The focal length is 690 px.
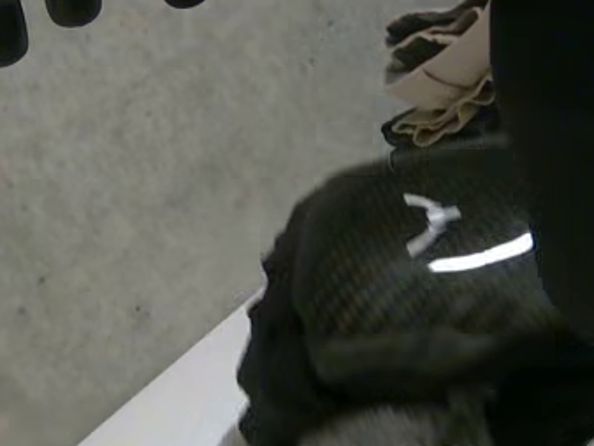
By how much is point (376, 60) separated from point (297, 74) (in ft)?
0.548

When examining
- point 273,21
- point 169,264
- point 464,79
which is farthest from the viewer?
point 273,21

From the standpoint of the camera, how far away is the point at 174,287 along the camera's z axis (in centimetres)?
81.2

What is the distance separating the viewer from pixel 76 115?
0.762m

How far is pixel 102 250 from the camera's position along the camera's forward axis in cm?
75.9

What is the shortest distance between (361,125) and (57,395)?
0.596 meters

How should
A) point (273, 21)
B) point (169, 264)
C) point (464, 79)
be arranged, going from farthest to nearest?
point (273, 21)
point (169, 264)
point (464, 79)

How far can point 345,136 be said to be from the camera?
103.2 centimetres

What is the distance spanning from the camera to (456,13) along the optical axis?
624mm

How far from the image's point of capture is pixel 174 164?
837 millimetres

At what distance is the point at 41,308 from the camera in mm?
703

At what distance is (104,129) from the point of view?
0.783 m

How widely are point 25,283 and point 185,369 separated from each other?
0.646 feet

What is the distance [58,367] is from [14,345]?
0.177 ft

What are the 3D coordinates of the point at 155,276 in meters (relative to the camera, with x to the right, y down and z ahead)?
(-0.167, 0.063, 0.798)

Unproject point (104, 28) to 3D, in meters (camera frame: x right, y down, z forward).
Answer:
(-0.226, -0.228, 0.802)

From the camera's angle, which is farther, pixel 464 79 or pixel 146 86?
pixel 146 86

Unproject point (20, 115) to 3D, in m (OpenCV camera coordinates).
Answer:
(-0.298, -0.117, 0.719)

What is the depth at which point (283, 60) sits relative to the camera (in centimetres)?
97.6

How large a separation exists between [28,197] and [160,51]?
256 millimetres

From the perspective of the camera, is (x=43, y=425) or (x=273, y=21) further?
(x=273, y=21)

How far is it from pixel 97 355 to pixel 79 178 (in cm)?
19.9

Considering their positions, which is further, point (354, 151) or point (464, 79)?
point (354, 151)
